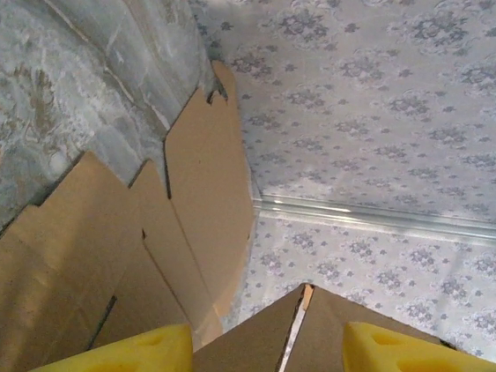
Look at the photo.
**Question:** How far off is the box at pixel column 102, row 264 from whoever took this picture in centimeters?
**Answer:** 23.5 cm

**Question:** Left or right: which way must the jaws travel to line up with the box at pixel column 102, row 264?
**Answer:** Left

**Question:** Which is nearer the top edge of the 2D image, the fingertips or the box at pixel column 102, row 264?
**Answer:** The box at pixel column 102, row 264

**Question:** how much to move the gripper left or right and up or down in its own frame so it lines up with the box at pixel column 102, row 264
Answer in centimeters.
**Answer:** 11.1 cm left / 6.2 cm down

